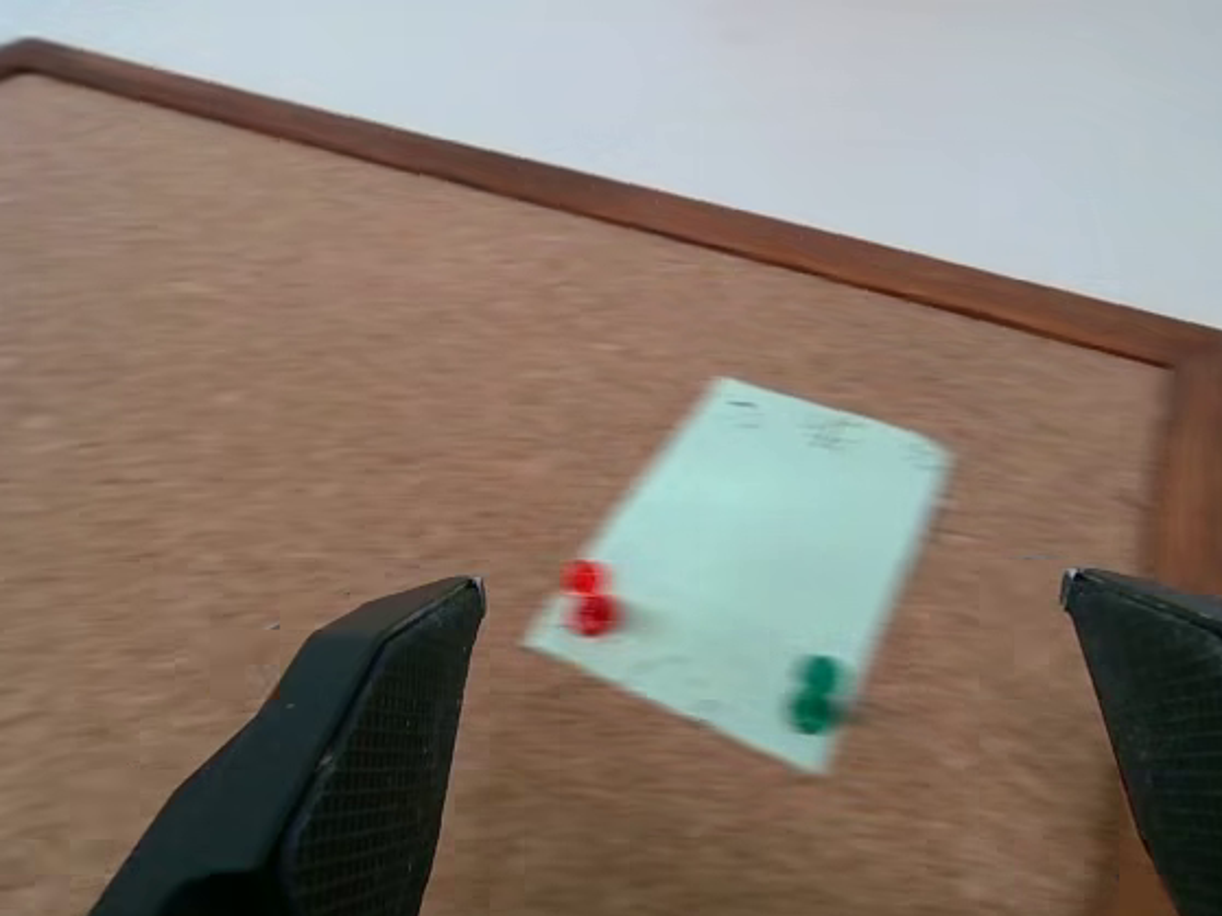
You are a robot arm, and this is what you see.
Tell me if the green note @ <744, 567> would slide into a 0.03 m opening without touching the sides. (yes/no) No.
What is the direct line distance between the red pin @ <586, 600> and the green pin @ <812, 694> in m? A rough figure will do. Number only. 0.04
